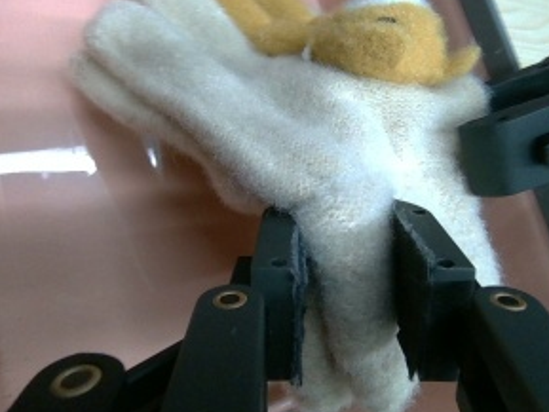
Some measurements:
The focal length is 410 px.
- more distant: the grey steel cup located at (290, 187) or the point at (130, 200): Not in frame.
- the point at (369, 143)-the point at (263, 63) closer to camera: The point at (369, 143).
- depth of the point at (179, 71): 11.9 centimeters.
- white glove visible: Yes.
